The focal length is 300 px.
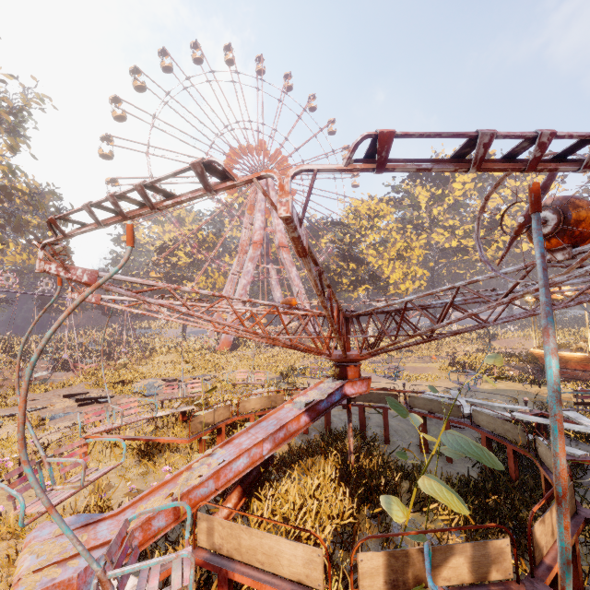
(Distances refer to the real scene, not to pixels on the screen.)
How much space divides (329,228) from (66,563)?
3006 inches

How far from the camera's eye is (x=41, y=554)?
126 inches

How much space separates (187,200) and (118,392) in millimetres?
18031

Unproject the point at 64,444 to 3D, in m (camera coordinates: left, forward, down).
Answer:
(6.39, 8.16, 4.15)

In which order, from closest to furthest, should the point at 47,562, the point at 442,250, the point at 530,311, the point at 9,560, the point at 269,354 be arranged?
the point at 47,562 < the point at 9,560 < the point at 530,311 < the point at 269,354 < the point at 442,250

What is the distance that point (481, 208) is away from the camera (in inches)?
111

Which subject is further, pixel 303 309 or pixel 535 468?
pixel 535 468

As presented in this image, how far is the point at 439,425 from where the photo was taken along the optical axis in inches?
395

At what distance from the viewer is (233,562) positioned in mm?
3088

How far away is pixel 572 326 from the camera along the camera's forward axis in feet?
167

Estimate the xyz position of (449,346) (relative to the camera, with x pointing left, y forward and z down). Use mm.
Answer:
(-19269, 36812, 6385)

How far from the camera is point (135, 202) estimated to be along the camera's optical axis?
2.17m

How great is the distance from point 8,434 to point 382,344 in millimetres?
33684

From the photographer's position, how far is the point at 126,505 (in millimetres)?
3918

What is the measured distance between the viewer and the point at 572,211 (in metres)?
2.30

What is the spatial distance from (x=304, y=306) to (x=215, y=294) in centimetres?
603

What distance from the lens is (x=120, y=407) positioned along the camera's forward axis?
580 centimetres

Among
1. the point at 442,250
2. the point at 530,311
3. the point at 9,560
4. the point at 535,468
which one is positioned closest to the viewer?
the point at 9,560

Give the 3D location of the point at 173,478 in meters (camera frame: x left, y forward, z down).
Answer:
(1.75, 4.27, 2.66)

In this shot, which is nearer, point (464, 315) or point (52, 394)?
point (464, 315)

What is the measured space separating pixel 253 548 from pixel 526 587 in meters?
2.57

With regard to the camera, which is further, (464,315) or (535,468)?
(535,468)

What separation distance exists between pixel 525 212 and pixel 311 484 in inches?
207
